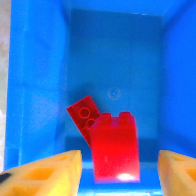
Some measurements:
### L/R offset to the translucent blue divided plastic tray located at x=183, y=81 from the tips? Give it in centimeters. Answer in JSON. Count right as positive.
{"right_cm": 6.3}

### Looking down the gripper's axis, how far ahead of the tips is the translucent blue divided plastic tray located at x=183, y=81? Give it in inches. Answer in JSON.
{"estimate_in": 3.2}

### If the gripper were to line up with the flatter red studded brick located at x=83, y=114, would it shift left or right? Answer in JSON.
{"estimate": "left"}

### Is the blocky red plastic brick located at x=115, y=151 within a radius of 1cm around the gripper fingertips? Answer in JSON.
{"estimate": false}

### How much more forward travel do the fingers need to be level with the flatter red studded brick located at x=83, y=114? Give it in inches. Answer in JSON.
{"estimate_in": 3.4}

